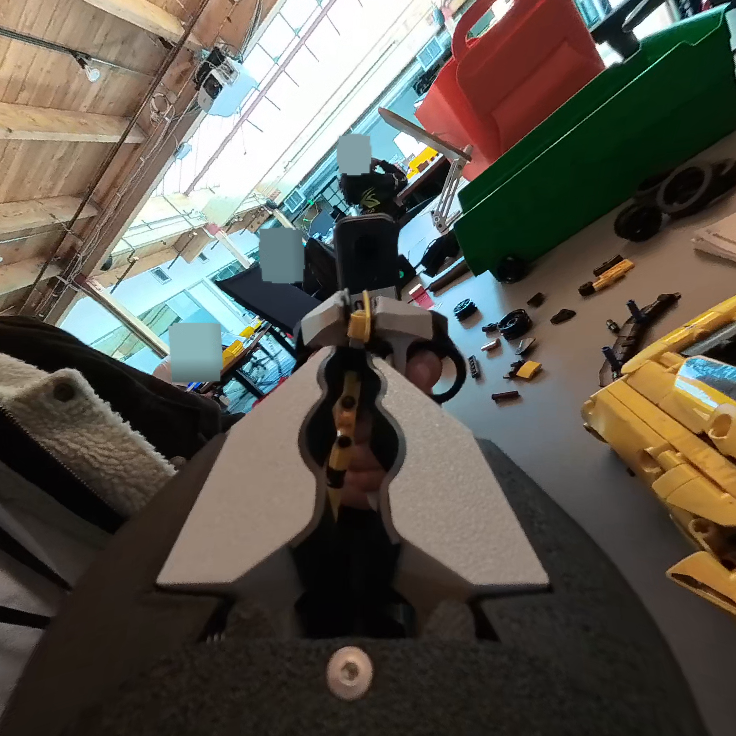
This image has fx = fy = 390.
The range from the camera to the point at (38,44) is 3244 mm.
The range from the camera to the point at (724,357) is 171 mm.
In the comparison between the point at (29,32) and the point at (734,675), the closer to the camera is the point at (734,675).
The range from the camera to the point at (437,315) is 208 mm.
